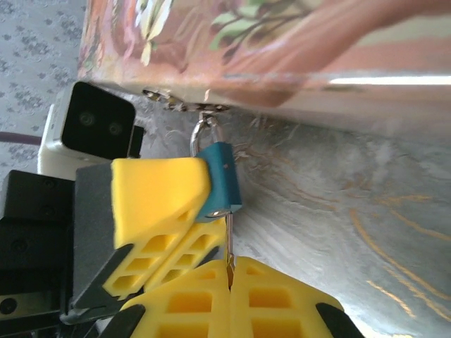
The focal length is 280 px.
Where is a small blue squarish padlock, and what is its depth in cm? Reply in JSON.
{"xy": [220, 179], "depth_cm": 9.7}
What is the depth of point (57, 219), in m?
0.130
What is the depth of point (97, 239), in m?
0.102
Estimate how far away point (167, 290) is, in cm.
7.1
